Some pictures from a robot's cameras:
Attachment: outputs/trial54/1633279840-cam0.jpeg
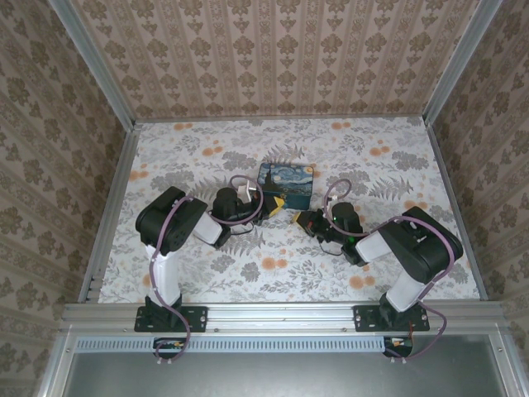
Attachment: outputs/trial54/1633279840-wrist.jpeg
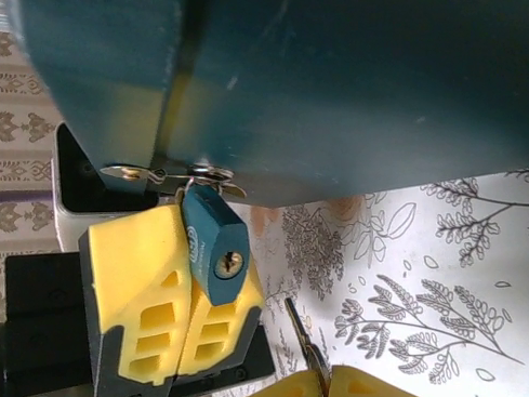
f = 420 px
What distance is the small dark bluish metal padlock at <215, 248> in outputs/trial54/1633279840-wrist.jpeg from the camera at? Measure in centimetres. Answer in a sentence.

The depth of the small dark bluish metal padlock at <215, 248> in outputs/trial54/1633279840-wrist.jpeg is 10.4 cm.

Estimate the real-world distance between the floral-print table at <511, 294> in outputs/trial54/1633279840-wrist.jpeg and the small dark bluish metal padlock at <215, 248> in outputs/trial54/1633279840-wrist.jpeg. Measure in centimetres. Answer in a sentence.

The estimated distance from the small dark bluish metal padlock at <215, 248> in outputs/trial54/1633279840-wrist.jpeg to the floral-print table at <511, 294> in outputs/trial54/1633279840-wrist.jpeg is 7.6 cm.

